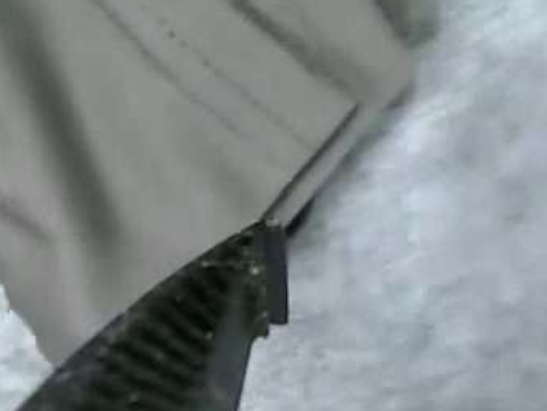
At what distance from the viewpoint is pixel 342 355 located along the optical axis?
205 millimetres

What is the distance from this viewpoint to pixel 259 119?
16.9 centimetres

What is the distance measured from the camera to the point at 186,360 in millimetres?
102

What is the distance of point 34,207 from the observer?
18.5cm

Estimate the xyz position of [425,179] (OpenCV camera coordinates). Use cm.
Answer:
(3.7, -0.6, 17.6)

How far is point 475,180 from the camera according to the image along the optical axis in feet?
0.57

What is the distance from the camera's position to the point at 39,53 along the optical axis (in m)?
0.17

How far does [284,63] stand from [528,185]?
0.07m

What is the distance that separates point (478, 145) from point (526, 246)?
0.03 meters

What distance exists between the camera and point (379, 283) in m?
0.19

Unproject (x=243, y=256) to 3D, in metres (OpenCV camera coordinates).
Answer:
(-0.005, 0.009, 0.125)

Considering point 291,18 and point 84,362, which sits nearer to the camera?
point 84,362

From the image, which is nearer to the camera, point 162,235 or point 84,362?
point 84,362

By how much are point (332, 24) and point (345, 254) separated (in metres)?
0.06

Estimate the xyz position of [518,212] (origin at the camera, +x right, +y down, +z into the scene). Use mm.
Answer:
(61, 2, 178)

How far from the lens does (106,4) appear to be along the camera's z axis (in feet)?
0.53

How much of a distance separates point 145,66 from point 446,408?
127 millimetres

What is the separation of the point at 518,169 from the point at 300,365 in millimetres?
82

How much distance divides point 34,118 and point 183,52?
0.130 feet

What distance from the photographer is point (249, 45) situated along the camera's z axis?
16.2 cm
